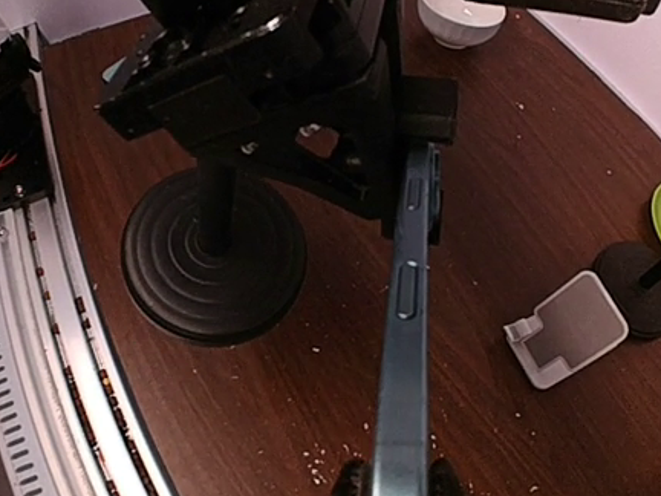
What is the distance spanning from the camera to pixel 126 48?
59.5 centimetres

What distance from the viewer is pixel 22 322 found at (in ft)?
1.35

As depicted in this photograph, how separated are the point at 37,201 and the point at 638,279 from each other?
0.62 metres

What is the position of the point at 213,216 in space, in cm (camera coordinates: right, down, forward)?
(-5.9, -1.5, 25.7)

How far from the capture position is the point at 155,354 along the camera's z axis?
16.41 inches

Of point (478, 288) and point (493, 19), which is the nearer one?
point (478, 288)

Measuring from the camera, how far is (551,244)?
0.50m

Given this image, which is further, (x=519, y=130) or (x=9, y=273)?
(x=519, y=130)

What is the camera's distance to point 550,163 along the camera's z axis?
55.9 centimetres

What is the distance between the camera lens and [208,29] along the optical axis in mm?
109

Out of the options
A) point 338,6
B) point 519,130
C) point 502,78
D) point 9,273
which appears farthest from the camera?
point 502,78

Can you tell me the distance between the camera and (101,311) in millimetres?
430

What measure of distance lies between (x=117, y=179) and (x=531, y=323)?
0.42 m

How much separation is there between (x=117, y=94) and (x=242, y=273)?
0.600 feet

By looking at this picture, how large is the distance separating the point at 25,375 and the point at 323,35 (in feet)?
1.36

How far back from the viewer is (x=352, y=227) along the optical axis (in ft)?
1.62

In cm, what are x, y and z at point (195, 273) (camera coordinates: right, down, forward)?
(-7.7, 1.5, 28.8)

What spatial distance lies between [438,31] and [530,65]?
150 millimetres

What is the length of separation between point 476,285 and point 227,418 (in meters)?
0.25

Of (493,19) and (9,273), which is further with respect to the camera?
(493,19)

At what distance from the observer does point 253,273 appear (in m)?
0.29

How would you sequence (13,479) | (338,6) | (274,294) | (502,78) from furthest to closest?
(502,78) > (13,479) > (274,294) > (338,6)

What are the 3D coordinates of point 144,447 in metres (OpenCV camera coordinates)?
(-0.150, 0.159, 0.377)
